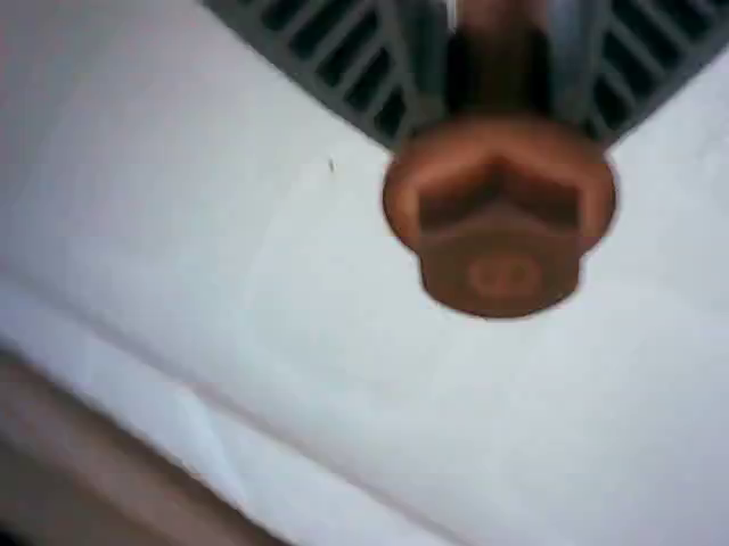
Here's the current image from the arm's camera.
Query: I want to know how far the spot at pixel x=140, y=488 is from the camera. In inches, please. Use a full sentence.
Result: Along the camera's viewing axis, the spot at pixel x=140, y=488 is 9.4 inches out.
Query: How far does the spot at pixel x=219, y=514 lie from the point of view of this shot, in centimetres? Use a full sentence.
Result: The camera sees the spot at pixel x=219, y=514 at a depth of 24.9 centimetres.
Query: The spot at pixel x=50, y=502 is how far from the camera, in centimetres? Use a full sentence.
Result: The estimated depth of the spot at pixel x=50, y=502 from the camera is 23.3 centimetres.
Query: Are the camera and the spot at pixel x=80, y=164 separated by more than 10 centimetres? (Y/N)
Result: Y
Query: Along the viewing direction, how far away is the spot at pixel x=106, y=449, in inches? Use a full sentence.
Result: Measured from the camera, the spot at pixel x=106, y=449 is 9.2 inches away.
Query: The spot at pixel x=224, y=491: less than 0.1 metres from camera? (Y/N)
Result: N
